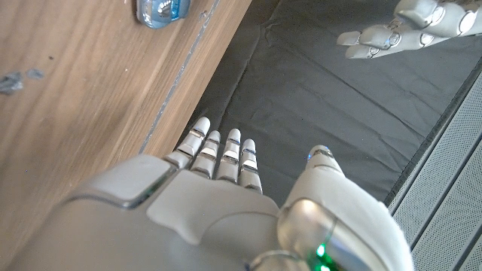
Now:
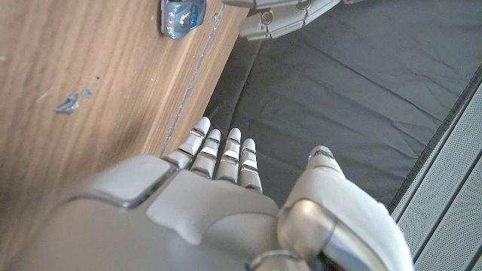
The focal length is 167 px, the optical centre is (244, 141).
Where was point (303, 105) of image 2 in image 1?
[294, 112]
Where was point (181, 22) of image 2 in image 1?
[160, 10]
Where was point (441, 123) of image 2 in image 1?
[424, 140]
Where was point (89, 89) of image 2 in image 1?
[38, 70]
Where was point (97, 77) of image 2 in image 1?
[50, 57]
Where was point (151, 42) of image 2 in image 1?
[124, 28]
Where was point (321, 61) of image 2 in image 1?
[314, 70]
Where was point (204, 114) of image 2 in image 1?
[193, 115]
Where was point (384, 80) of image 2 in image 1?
[373, 94]
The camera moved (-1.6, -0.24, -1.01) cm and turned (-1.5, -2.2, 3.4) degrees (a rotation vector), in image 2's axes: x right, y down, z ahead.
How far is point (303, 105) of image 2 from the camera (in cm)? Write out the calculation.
Same point in image 1: (294, 112)
Lens distortion: small
With the camera's turn undone = (294, 112) rotated by (1.5, 2.2, -3.4) degrees = (299, 104)
Shift in x = 299 - 303 = -4 px, too small to triangulate
Depth by eye ~ 60.1 cm
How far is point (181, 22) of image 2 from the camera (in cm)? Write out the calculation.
Same point in image 1: (160, 10)
Lens distortion: small, but non-square pixels can throw off triangulation
Depth by eye ~ 15.9 cm
